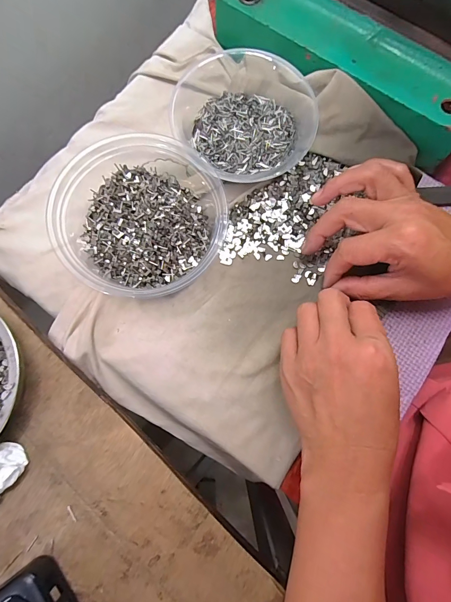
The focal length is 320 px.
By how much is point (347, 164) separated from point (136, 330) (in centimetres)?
24.0

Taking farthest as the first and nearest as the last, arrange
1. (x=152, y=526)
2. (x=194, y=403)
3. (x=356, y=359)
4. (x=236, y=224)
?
(x=236, y=224) → (x=194, y=403) → (x=152, y=526) → (x=356, y=359)

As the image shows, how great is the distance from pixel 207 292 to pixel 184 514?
164 millimetres

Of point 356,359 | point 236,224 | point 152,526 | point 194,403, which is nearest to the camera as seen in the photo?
point 356,359

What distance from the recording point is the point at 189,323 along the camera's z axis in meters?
0.271

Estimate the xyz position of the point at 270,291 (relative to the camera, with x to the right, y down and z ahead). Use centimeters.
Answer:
(3.9, -0.8, 27.7)

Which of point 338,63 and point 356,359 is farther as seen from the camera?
point 338,63

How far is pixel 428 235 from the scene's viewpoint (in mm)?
209

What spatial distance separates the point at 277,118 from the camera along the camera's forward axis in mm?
289

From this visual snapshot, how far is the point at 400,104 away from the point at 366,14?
3.26 inches

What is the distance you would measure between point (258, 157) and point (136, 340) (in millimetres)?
192

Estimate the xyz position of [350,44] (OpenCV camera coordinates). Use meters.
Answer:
(0.109, -0.223, 0.278)

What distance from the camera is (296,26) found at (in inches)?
11.38

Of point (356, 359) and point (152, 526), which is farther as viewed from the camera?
point (152, 526)

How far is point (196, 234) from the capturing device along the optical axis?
0.266 m

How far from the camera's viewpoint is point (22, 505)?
218 millimetres

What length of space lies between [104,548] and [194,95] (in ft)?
1.304

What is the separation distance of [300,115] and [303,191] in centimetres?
7.1

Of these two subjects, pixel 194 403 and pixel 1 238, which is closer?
pixel 194 403

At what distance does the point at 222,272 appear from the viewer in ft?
0.923

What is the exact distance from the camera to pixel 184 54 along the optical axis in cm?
33.2

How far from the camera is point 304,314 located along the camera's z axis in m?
0.223

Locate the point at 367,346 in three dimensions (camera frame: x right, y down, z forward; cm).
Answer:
(8.6, 2.7, 19.3)
